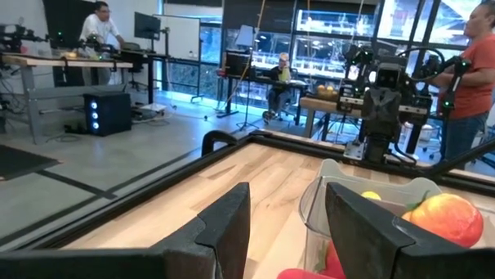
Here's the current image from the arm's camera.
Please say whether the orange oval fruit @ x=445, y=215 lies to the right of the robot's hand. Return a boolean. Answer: true
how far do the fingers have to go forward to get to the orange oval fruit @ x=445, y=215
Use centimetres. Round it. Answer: 14 centimetres
